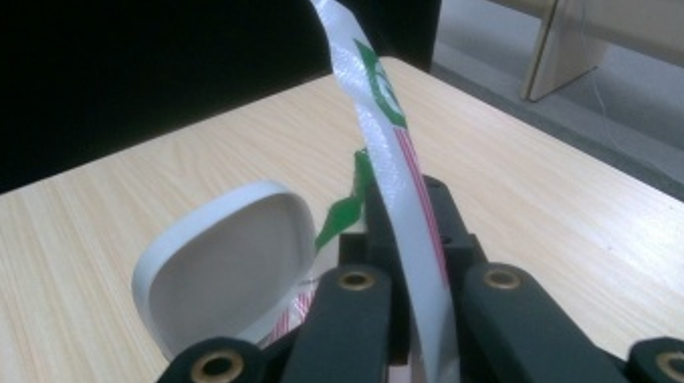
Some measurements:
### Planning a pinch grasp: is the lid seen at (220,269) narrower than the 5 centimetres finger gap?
No

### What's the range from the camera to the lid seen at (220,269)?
164 millimetres

